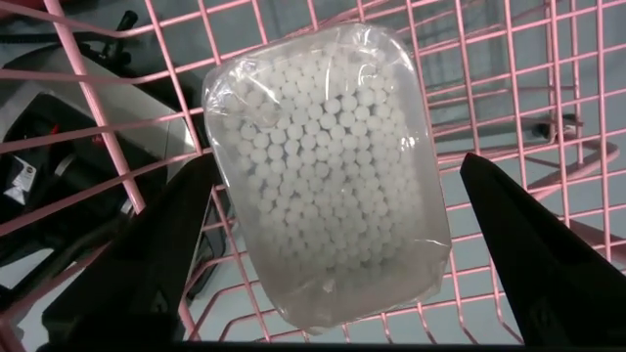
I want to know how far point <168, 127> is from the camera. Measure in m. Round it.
It's about 0.57 m away.
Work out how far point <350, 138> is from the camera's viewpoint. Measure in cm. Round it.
Depth: 10 cm.
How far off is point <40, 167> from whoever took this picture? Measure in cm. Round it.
I'd estimate 64 cm.
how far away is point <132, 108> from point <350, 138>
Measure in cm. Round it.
About 56 cm apart.
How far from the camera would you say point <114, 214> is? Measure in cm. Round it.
It's roughly 60 cm from the lens.
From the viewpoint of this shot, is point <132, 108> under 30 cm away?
No.
